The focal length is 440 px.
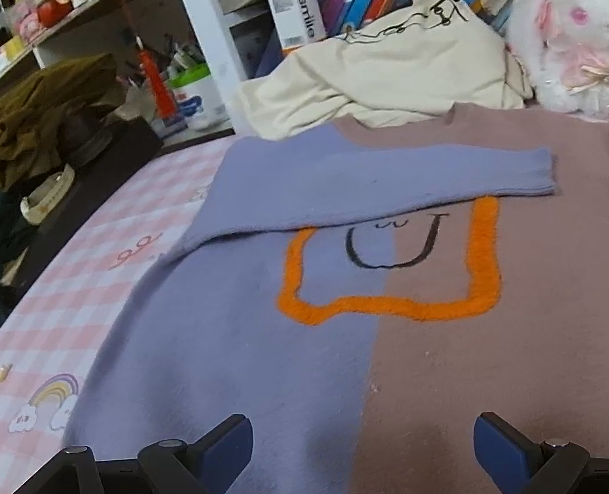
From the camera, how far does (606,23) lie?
12.14 inches

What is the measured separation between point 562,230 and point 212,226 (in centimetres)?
26.7

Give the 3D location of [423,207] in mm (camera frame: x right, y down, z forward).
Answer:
(81, -29, 295)

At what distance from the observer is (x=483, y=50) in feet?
1.408

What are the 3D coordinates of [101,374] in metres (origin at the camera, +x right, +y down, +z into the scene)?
(-0.143, 0.082, 0.270)

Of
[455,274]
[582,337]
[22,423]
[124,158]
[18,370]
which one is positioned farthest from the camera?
[124,158]

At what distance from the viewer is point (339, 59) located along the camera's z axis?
0.496 m

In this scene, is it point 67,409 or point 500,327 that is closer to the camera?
point 500,327

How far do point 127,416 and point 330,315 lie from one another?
0.139m

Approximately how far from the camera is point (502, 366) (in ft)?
0.589

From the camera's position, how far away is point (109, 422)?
235 millimetres

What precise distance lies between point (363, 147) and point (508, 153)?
139 mm

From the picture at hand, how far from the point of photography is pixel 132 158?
0.650 m

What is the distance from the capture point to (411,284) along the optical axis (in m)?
0.242

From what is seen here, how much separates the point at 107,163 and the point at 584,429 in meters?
0.658

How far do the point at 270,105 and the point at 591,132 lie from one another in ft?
1.207

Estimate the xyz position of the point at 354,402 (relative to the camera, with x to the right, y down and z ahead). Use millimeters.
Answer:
(22, 72, 191)

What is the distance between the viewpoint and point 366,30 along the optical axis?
0.506m

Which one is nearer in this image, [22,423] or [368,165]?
[22,423]

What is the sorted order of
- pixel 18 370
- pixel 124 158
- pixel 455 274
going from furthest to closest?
pixel 124 158
pixel 18 370
pixel 455 274

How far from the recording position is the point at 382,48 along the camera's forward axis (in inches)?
18.86

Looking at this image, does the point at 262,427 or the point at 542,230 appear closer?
the point at 262,427

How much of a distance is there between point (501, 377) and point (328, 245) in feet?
0.499
